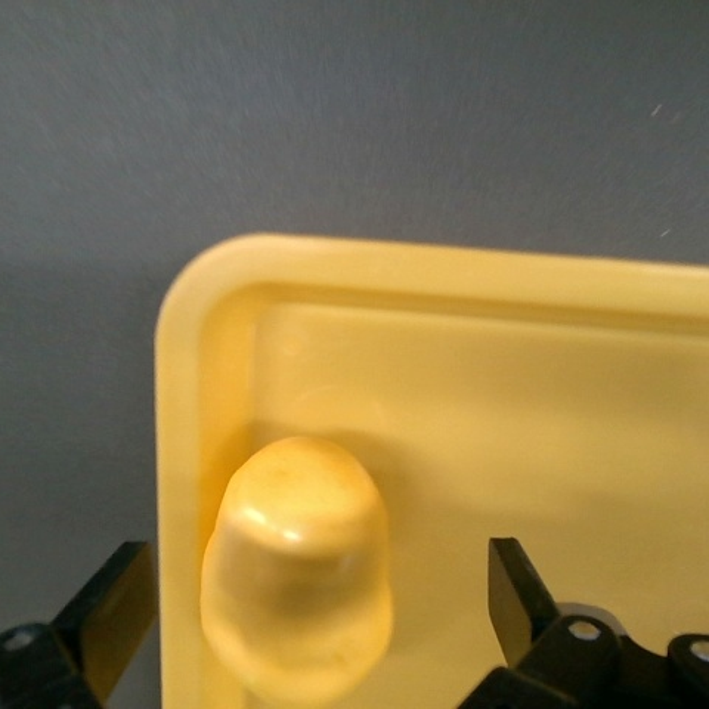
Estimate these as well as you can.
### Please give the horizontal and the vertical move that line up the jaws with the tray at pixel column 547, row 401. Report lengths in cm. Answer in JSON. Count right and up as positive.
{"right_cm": 7.6, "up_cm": 4.5}

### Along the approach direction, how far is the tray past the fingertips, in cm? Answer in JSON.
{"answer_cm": 3.9}

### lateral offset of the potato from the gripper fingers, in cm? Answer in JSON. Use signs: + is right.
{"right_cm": -0.7}

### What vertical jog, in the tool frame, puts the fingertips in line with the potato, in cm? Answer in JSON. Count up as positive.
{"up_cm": 0.1}

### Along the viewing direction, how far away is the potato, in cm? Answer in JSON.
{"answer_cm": 16.8}

